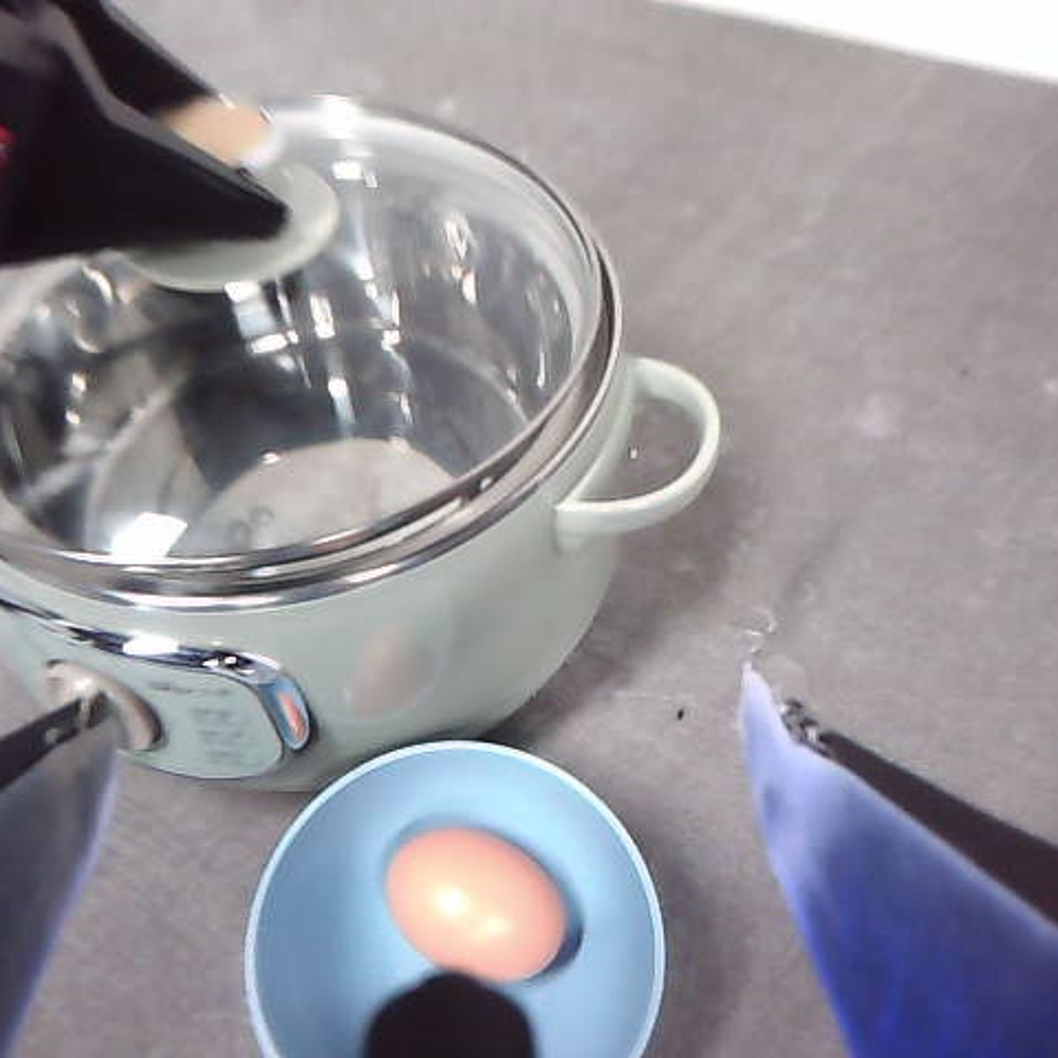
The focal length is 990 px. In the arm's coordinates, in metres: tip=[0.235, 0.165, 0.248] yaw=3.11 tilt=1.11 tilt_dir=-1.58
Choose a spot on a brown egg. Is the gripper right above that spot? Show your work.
Brown egg: at (477, 900)
Where the gripper would land: below the picture
Gap right in the picture ≈ 0.005 m
Gap up in the picture ≈ 0.062 m
Picture right, in the arm's axes = (cos(yaw), sin(yaw)) = (cos(3.11), sin(3.11)) = (-1.000, 0.032)
Picture up, in the arm's axes = (-sin(yaw), cos(yaw)) = (-0.032, -1.000)
Move = gap right × picture right + gap up × picture up = 0.005 × (-1.000, 0.032) + 0.062 × (-0.032, -1.000) = (-0.007, -0.062) m
New position = tip + move = (0.235, 0.165) + (-0.007, -0.062) = (0.228, 0.103) m
Distance to move = √((-0.007)² + (-0.062)²) = 0.062 m
Lined up (within 0.02 m)? 0.062 ≥ 0.02, so no
